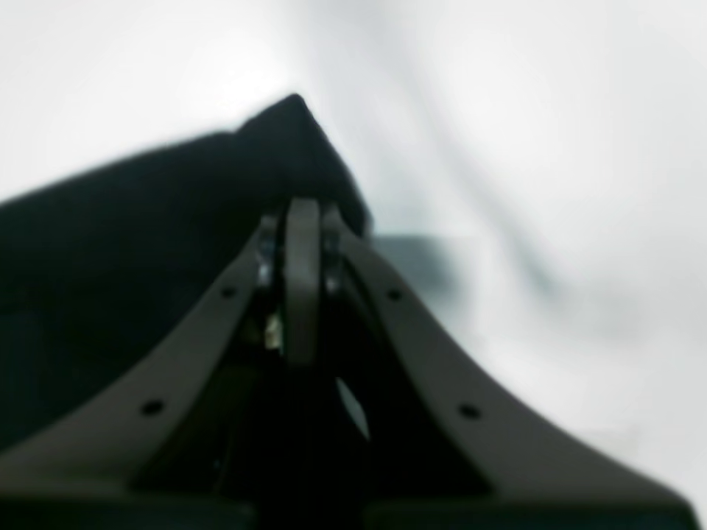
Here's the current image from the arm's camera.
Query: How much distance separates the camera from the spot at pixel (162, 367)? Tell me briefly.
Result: The camera is 64 millimetres from the spot at pixel (162, 367).
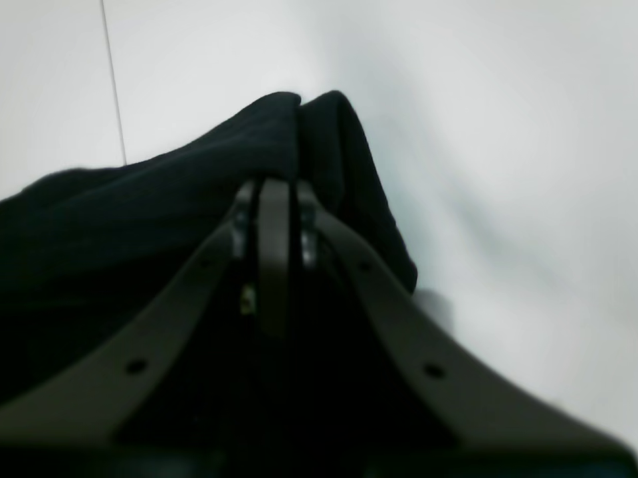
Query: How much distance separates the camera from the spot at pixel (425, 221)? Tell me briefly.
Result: The camera is 192 millimetres from the spot at pixel (425, 221).
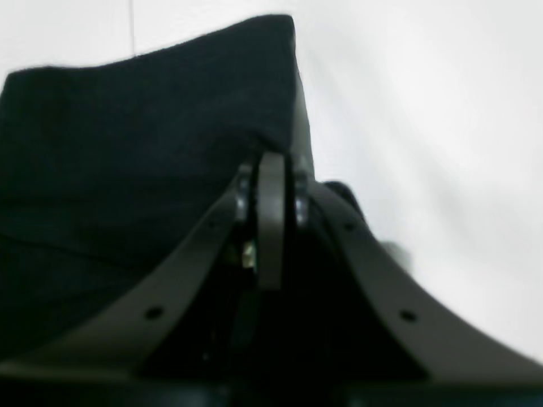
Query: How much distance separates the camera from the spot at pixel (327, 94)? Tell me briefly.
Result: The camera is 171 millimetres from the spot at pixel (327, 94).
